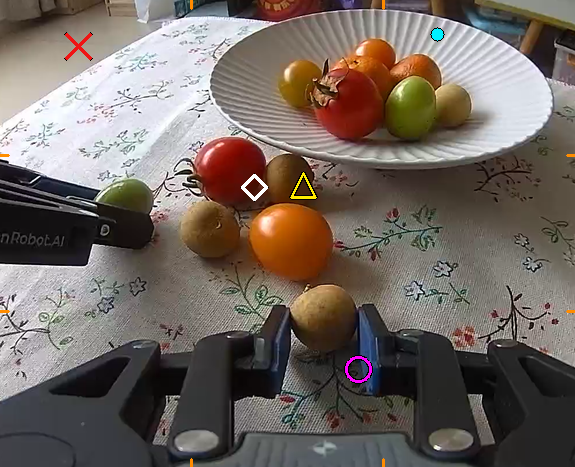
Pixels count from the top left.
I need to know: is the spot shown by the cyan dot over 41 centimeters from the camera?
No.
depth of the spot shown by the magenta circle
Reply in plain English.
Roughly 15.7 centimeters.
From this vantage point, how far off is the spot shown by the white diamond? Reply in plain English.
That's 21.9 centimeters.
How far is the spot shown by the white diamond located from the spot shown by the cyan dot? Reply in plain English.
Straight line: 19.6 centimeters.
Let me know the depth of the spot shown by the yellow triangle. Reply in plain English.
The spot shown by the yellow triangle sits about 21.3 centimeters away.
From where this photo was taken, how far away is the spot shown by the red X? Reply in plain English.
142.1 centimeters.
